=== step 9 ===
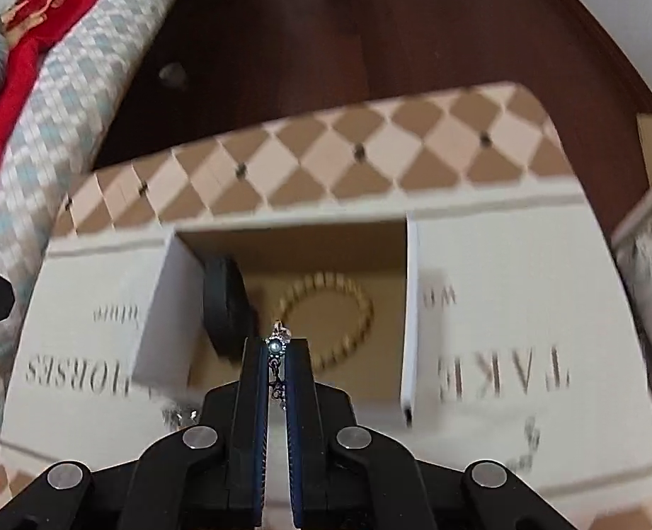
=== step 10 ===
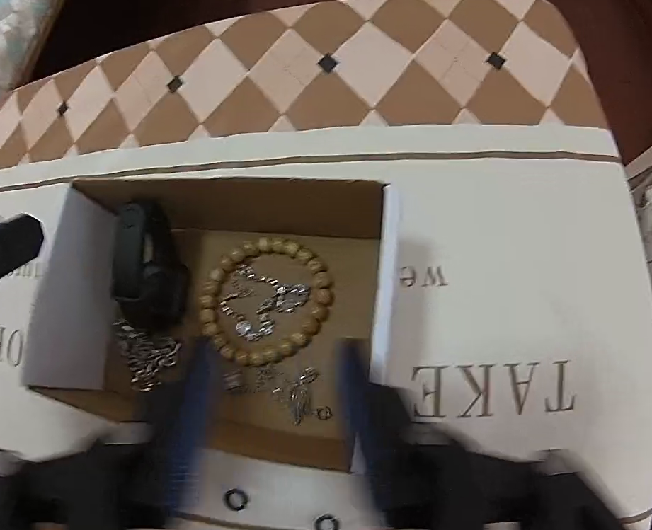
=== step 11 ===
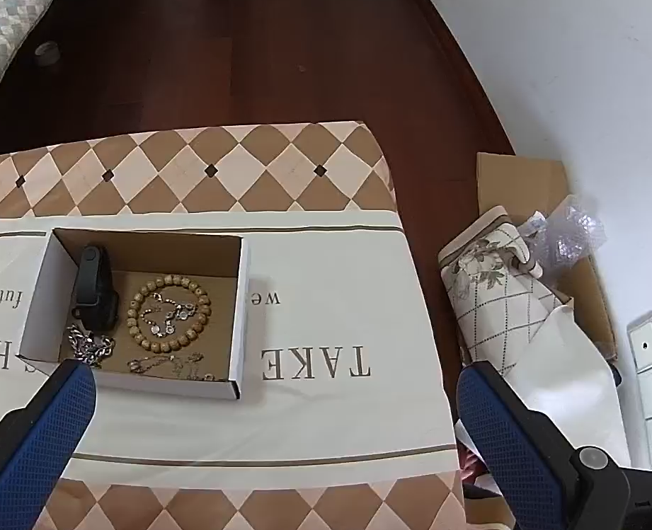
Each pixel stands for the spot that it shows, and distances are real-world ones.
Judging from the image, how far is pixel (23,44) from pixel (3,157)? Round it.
125cm
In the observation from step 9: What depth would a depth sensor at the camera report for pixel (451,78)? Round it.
107cm
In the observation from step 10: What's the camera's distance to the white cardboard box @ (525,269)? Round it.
23cm
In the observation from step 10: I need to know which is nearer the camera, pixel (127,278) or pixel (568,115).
pixel (127,278)
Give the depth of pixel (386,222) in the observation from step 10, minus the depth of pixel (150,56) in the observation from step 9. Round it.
-134cm
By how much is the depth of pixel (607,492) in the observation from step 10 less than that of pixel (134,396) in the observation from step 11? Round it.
15cm
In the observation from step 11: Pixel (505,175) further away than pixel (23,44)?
no
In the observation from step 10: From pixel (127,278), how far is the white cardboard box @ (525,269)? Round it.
22cm
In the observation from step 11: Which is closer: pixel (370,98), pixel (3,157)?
pixel (3,157)
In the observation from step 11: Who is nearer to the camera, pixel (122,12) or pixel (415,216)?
pixel (415,216)
